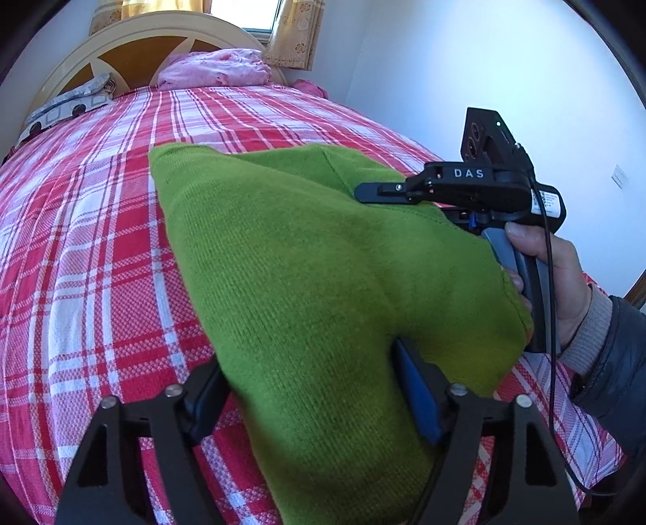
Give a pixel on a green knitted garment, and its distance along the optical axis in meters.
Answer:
(307,282), 0.096 meters

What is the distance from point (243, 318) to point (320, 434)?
0.05 m

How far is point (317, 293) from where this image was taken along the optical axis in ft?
0.31

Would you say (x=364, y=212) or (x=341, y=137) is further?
(x=341, y=137)

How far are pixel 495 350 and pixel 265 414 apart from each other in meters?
0.14

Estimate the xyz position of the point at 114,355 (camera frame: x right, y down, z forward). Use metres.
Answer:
(-0.111, 0.044, 0.098)

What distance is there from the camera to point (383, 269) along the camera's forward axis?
131 mm

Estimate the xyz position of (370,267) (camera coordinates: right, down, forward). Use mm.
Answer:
(28, -4, 125)

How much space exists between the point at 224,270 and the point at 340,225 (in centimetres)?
6.7

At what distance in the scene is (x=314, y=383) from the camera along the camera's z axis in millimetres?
77

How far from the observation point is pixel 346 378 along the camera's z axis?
8.1cm

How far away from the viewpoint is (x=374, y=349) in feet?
0.31

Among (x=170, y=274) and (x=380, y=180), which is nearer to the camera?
(x=170, y=274)

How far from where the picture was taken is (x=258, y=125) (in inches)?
14.70

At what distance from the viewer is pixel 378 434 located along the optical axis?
7.3 centimetres

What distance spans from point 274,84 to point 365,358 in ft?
4.78

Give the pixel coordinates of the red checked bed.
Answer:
(101, 242)

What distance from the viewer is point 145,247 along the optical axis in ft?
0.50

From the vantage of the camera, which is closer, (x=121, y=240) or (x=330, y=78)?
(x=121, y=240)
